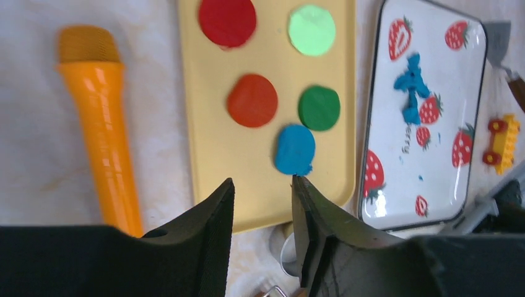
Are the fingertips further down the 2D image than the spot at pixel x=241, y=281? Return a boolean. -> false
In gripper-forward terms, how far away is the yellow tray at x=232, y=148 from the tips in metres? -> roughly 0.116 m
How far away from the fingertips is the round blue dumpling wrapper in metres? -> roughly 0.192 m
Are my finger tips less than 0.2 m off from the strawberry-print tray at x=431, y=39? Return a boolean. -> false
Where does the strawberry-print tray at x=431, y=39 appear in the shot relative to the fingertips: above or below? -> above
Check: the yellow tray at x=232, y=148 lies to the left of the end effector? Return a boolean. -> true
